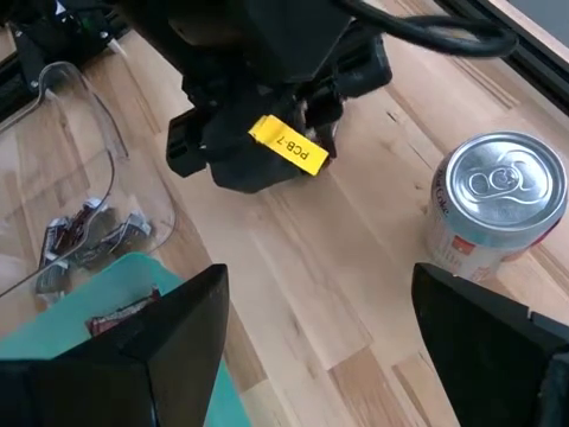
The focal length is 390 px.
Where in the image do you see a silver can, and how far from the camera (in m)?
[496, 202], 0.185 m

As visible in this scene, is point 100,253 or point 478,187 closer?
point 478,187

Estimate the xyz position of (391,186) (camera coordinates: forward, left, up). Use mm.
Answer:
(331, -93, 23)

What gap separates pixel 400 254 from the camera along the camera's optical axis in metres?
0.31

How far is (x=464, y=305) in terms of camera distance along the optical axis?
0.259 ft

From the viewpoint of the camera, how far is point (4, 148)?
0.49 meters

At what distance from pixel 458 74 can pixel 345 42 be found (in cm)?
16.4

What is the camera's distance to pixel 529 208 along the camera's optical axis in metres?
0.18

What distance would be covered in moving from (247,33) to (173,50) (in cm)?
8.5

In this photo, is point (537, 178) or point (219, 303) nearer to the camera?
point (219, 303)

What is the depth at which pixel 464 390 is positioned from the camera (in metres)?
0.08

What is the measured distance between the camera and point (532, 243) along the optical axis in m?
0.19

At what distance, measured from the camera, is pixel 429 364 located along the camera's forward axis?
28.0 cm

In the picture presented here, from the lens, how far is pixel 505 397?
0.220 ft

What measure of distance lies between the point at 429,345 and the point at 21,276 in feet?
1.48

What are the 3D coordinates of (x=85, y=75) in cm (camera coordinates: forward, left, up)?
(49.1, 25.4, 17.7)

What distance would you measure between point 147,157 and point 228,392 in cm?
25.4

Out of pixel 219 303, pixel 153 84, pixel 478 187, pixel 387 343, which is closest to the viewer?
pixel 219 303
